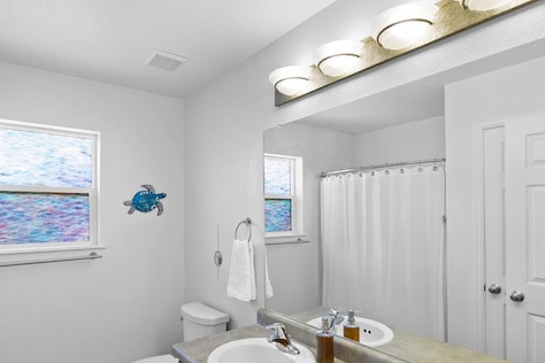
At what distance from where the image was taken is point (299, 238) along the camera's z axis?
1.87 metres

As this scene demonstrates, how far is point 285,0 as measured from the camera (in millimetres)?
1742

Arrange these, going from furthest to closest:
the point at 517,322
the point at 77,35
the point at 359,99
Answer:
the point at 77,35 > the point at 359,99 > the point at 517,322

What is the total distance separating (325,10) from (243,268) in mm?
1485

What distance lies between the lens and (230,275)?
89.0 inches

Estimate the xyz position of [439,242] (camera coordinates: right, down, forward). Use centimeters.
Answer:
(60, 22, 129)

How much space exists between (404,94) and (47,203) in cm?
241

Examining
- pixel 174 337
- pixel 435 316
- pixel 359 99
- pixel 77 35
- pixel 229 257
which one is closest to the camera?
pixel 435 316

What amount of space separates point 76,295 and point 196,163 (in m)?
1.31

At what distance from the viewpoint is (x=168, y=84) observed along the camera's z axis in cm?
276

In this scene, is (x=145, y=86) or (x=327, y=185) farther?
(x=145, y=86)

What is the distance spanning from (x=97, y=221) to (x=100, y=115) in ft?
2.62

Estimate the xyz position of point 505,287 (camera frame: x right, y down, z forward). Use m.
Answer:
(0.72, 0.33, 1.11)

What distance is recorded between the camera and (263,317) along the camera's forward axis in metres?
2.02

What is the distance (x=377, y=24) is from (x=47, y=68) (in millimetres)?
2197

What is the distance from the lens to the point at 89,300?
2520 millimetres

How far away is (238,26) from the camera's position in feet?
6.45

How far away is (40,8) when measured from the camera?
1746mm

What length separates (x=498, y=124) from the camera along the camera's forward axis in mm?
1129

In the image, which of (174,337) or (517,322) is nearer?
(517,322)

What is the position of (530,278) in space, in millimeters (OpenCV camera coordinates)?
(757, 287, 1062)

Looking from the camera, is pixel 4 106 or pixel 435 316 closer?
pixel 435 316

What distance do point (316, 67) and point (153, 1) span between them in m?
0.84
